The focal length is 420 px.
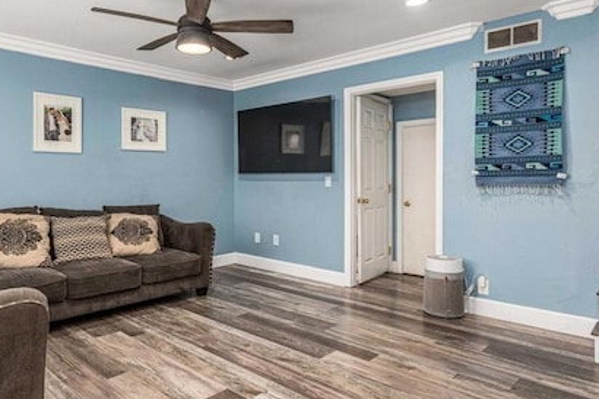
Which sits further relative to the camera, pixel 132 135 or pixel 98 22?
pixel 132 135

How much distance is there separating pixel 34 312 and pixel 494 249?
138 inches

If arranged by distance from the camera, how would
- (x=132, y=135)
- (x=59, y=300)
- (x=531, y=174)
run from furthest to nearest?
(x=132, y=135), (x=531, y=174), (x=59, y=300)

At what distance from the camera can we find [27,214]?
3.51m

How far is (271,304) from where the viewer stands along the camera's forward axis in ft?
13.1

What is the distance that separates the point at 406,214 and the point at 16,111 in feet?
14.8

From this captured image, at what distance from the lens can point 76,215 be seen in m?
3.88

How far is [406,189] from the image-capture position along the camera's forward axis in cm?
554

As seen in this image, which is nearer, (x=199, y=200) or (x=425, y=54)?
(x=425, y=54)

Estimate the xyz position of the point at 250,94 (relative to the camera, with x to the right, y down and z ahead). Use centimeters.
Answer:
(-67, -140, 559)

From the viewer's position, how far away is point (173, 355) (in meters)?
2.79

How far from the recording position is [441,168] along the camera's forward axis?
409 cm

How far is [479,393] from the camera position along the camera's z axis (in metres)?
2.51

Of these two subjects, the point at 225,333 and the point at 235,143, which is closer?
the point at 225,333

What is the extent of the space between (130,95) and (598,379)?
15.2 feet

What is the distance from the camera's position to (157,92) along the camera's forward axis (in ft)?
15.8

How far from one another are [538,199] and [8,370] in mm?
3740

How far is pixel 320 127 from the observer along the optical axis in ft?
15.9

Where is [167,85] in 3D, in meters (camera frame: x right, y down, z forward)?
(-1.60, -1.37, 4.93)

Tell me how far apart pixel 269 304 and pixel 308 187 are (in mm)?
1606

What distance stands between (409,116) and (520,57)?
72.0 inches

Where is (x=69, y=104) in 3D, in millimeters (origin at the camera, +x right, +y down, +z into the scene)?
(-2347, -969, 4038)

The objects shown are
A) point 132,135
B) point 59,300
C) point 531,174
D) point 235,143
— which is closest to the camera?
point 59,300
